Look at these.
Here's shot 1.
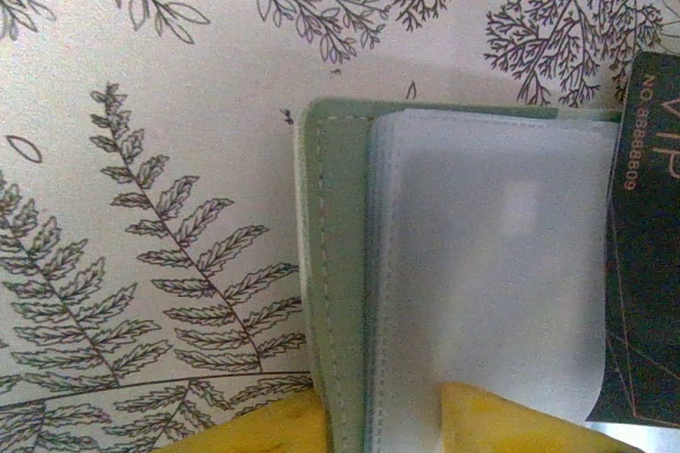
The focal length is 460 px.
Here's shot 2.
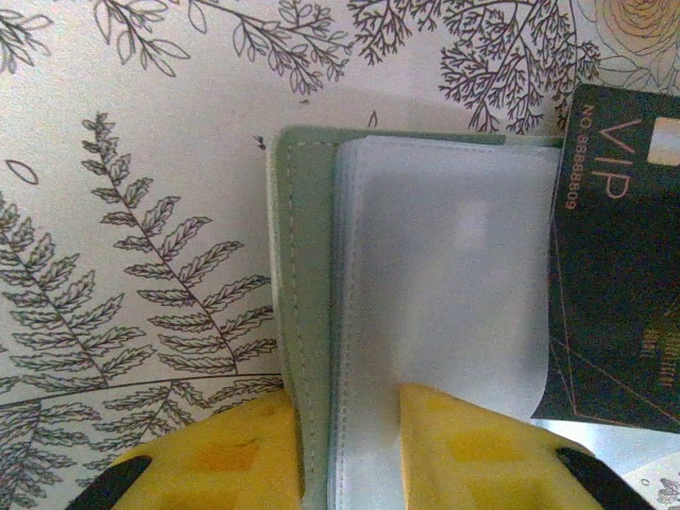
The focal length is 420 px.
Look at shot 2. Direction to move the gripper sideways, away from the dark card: left.
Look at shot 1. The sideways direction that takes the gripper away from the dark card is left.
